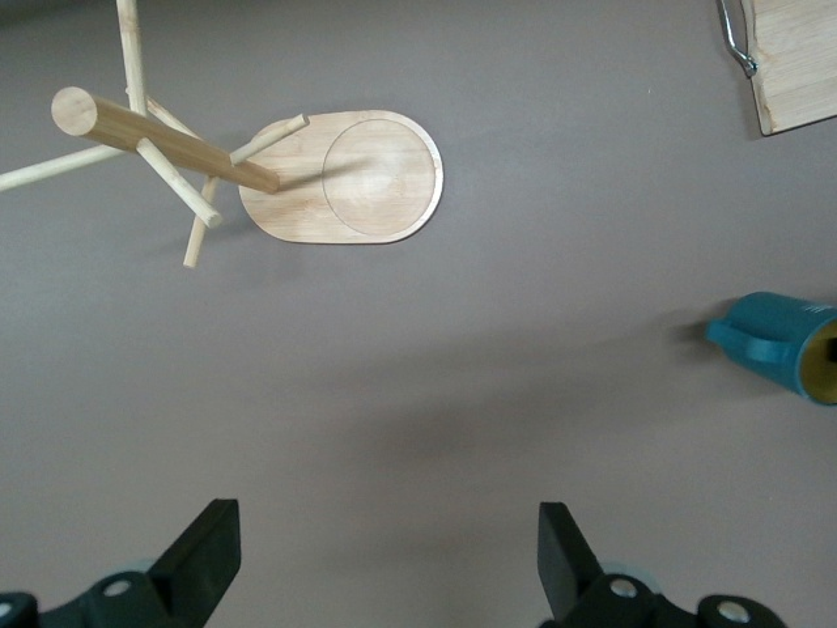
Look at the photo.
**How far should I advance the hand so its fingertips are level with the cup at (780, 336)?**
0.275m

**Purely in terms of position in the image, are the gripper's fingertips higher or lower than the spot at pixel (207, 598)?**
higher

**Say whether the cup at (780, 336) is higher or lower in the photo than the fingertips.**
higher

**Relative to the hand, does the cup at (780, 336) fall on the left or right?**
right

